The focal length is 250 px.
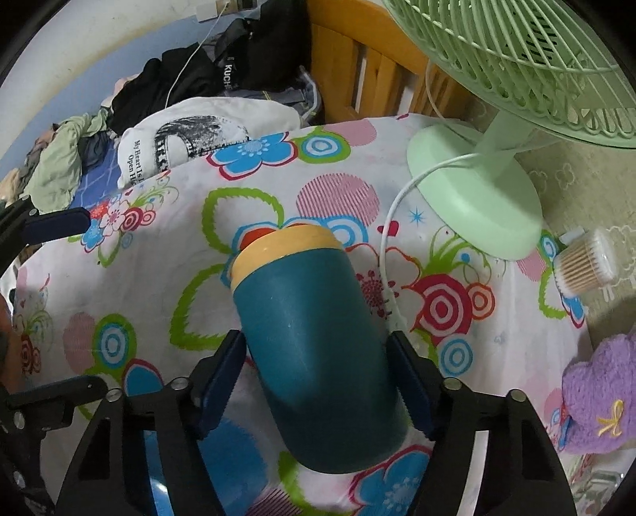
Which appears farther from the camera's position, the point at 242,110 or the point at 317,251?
the point at 242,110

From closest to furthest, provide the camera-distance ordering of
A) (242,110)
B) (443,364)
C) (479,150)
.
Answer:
(443,364) < (479,150) < (242,110)

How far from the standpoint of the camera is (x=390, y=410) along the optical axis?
0.088 m

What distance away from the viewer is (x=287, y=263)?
0.098m

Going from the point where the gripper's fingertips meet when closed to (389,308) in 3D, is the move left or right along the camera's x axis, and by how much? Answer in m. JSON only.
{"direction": "right", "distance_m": 0.047}

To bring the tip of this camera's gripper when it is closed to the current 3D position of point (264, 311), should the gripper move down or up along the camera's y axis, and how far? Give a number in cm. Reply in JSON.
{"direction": "up", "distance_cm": 2.0}

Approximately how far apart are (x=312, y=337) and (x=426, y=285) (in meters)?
0.109

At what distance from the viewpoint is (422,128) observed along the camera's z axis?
0.229 m

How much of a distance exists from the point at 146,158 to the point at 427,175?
0.407 m

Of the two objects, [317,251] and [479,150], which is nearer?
[317,251]

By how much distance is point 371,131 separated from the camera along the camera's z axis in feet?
0.722

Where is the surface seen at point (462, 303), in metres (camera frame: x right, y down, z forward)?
(0.108, 0.024, 0.158)

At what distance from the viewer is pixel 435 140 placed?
7.73 inches

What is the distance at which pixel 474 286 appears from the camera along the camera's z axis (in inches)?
6.42

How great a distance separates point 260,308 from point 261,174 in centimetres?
13.9

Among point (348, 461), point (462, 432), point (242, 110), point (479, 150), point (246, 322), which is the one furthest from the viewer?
point (242, 110)

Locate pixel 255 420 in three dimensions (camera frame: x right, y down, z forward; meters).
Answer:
(-0.038, 0.092, 0.128)

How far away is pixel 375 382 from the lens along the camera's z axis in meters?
0.090

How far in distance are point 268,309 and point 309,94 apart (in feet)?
2.390

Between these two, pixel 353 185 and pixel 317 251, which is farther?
pixel 353 185

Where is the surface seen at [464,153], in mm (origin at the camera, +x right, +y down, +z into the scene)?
(146, -116, 187)

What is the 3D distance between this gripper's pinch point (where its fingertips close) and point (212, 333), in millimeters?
71

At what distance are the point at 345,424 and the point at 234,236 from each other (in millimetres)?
144

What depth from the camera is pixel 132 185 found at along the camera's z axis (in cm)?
30.5

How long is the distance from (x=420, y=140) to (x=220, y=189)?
0.646 ft

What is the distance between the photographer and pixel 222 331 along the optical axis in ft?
0.483

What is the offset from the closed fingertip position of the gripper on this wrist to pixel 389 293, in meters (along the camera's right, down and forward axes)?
(0.048, -0.022, 0.029)
